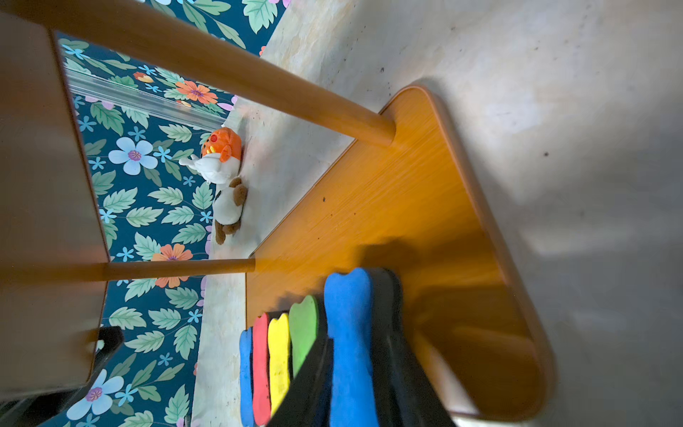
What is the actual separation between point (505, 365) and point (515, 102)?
9.0cm

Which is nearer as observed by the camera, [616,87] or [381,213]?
[616,87]

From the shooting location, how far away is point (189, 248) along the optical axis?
0.67 metres

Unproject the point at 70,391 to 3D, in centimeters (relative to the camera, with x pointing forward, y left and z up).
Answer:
(18.5, 21.7, -13.2)

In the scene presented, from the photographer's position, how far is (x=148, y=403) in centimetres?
58.4

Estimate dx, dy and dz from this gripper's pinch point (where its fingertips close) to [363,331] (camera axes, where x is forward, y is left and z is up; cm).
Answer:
(0.3, -0.4, 0.3)

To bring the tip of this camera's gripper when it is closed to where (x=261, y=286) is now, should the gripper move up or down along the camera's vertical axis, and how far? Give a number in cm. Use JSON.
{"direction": "down", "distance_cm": 3.1}

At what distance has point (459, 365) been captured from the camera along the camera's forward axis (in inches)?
3.64

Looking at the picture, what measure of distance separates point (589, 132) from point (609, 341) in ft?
0.19

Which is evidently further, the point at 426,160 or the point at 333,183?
the point at 333,183

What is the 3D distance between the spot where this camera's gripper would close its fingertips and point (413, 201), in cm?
6.5

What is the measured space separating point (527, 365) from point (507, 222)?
4.5 centimetres

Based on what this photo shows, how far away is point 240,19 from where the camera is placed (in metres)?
0.40

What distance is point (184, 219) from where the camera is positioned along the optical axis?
26.32 inches

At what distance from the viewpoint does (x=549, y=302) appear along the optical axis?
7.9 centimetres

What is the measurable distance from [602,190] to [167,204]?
81.7cm

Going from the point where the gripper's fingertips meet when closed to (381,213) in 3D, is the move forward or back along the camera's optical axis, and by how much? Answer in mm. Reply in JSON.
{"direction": "forward", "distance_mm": 39}

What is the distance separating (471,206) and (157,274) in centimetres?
28.2

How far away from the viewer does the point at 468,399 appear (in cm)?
8.9

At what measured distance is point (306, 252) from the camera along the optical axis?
0.640 ft

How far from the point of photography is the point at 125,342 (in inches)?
22.48

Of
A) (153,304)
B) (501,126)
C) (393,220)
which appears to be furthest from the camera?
(153,304)

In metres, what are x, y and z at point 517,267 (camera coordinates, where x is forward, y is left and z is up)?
(0.088, -0.061, -0.020)

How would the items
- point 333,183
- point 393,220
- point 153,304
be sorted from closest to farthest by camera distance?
point 393,220, point 333,183, point 153,304

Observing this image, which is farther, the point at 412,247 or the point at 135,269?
the point at 135,269

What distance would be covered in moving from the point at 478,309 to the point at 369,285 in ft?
0.14

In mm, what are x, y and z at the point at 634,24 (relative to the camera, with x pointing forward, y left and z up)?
(70, -83, 51)
